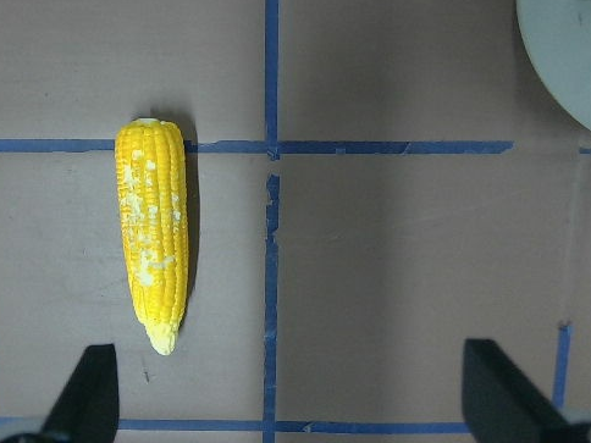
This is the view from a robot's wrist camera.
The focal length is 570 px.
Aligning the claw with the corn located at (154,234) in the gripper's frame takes 0.076 metres left and 0.028 metres down.
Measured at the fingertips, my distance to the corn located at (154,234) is 0.253 metres.
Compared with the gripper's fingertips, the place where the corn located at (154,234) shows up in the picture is higher.
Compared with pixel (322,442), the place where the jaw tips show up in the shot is higher.
